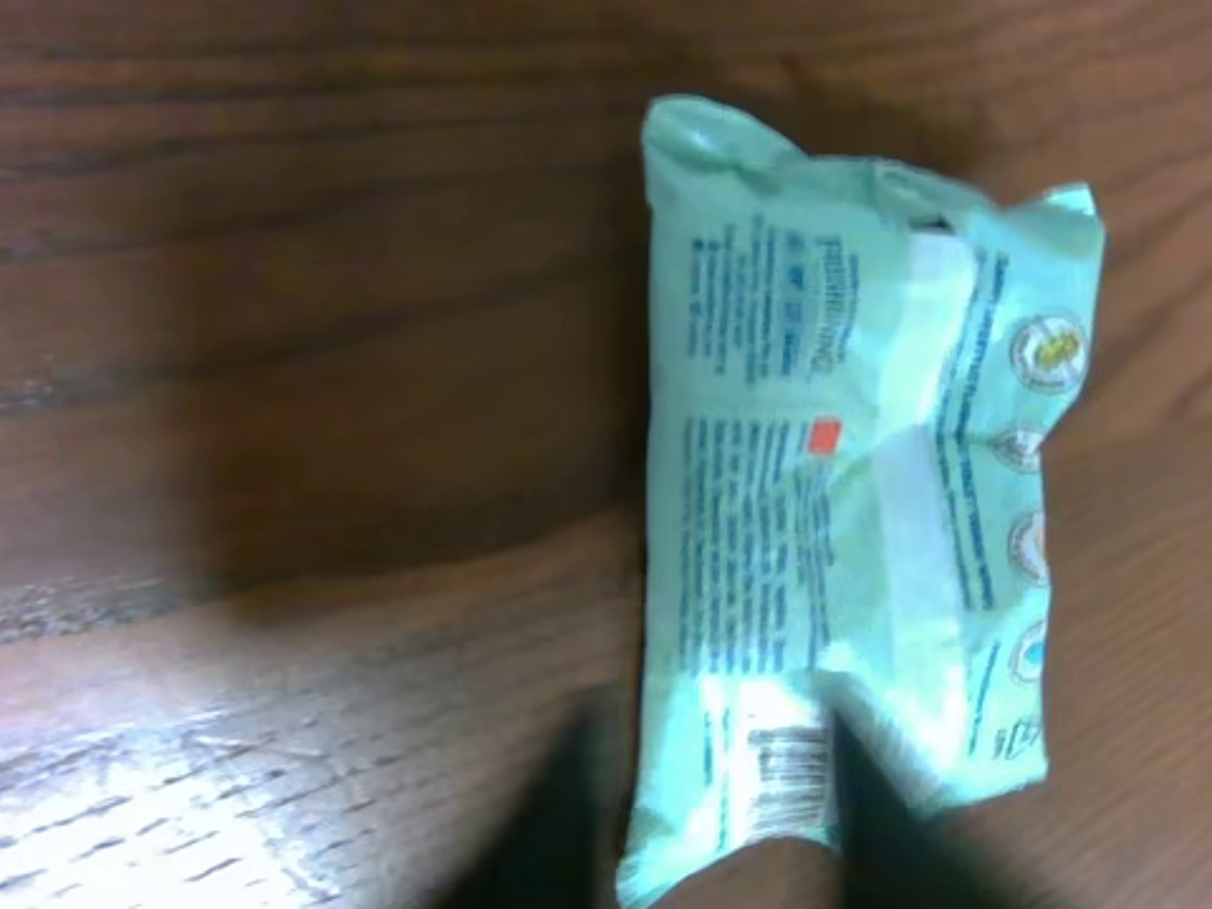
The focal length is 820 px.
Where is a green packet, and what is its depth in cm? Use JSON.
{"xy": [869, 304], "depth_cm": 12.1}
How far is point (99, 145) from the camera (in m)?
0.103
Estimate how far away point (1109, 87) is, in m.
0.184
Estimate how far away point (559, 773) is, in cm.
7.0
